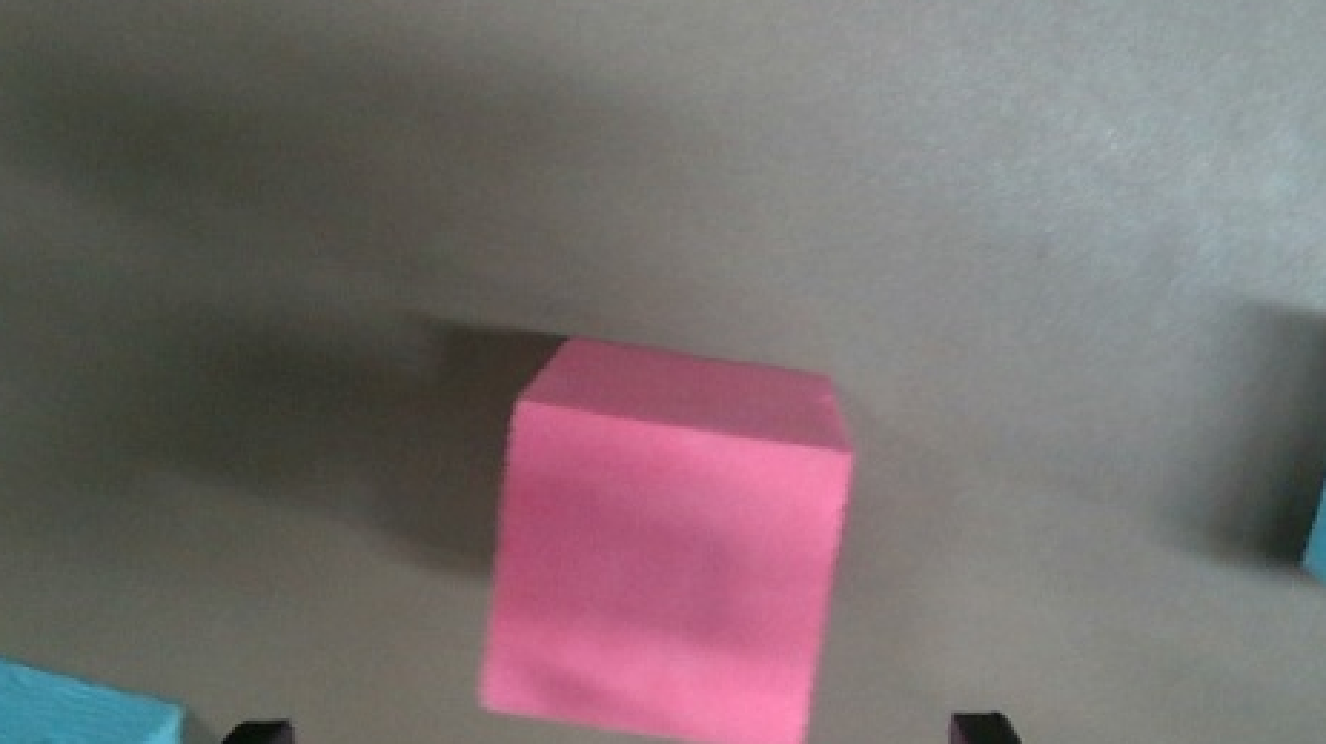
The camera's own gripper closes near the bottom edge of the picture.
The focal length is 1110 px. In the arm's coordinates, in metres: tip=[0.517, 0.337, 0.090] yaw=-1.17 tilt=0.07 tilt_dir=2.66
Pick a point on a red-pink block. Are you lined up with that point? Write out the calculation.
Red-pink block: pixel (668, 547)
Where the gripper would land: (649, 624)
Offset right in the picture ≈ 0.003 m
Offset up in the picture ≈ 0.015 m
Picture right, in the arm's axes = (cos(yaw), sin(yaw)) = (cos(-1.17), sin(-1.17)) = (0.390, -0.921)
Picture up, in the arm's axes = (-sin(yaw), cos(yaw)) = (0.921, 0.390)
Move = offset right * picture right + offset up * picture up = 0.003 * (0.390, -0.921) + 0.015 * (0.921, 0.390) = (0.015, 0.003) m
Goal = tip + move = (0.517, 0.337) + (0.015, 0.003) = (0.532, 0.340) m
Length of the move = sqrt(0.015^2 + 0.003^2) = 0.015 m
Lined up (within 0.02 m)? 0.015 < 0.02, so yes
